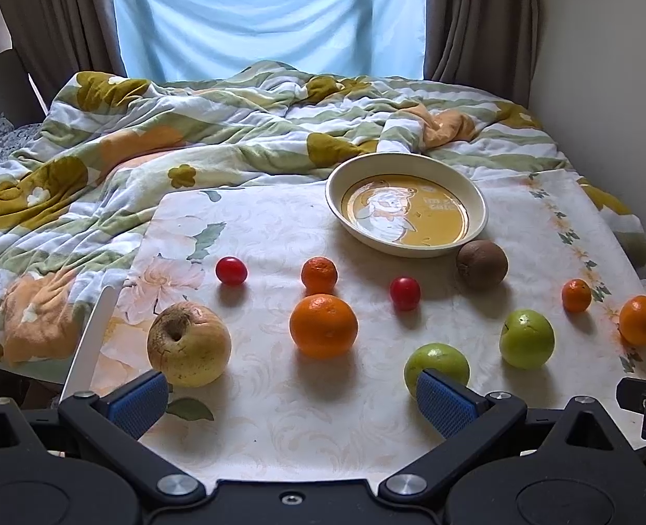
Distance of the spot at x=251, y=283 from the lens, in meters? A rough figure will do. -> 0.39 metres
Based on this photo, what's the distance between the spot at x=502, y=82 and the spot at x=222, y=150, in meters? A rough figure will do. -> 1.19 metres
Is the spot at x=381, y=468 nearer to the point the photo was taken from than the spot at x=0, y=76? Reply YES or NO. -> YES
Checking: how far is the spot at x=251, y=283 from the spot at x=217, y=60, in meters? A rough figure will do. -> 1.39 metres
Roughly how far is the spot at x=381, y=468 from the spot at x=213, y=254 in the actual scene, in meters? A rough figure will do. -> 0.28 metres
